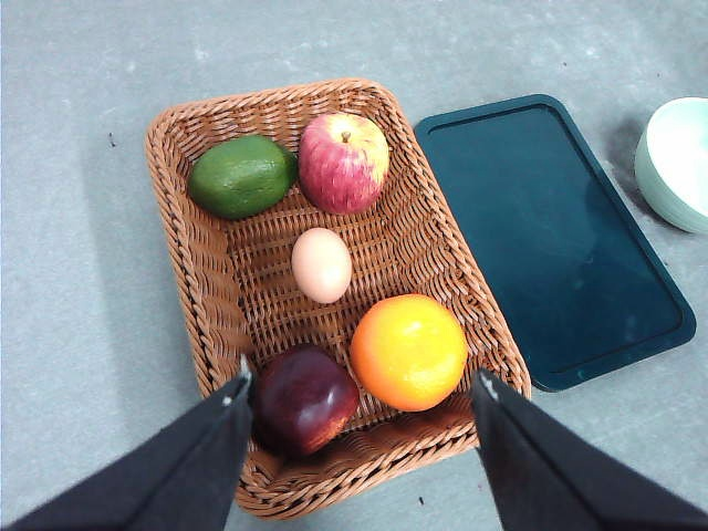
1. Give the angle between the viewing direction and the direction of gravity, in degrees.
26°
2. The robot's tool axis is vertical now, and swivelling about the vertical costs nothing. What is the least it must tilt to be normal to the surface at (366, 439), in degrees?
67°
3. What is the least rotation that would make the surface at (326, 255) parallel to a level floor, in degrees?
6°
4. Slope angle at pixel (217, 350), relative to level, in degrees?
69°
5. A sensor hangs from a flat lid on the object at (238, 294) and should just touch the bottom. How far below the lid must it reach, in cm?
5.7 cm
